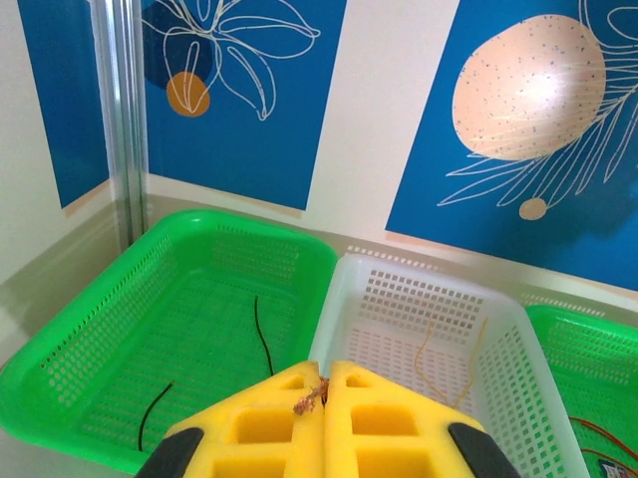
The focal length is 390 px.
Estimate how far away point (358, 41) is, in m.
0.467
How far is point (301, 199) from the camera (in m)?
0.591
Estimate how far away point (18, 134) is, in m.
0.397
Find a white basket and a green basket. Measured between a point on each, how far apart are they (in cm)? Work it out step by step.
White basket: at (382, 303), depth ≈ 57.7 cm
Green basket: at (164, 318), depth ≈ 53.0 cm
Difference in the image plane ≈ 30.2 cm
Depth difference = 57.7 - 53.0 = 4.7 cm
Distance = √(difference in the image plane² + depth difference²) = √(30.2² + 4.7²) = 30.6 cm
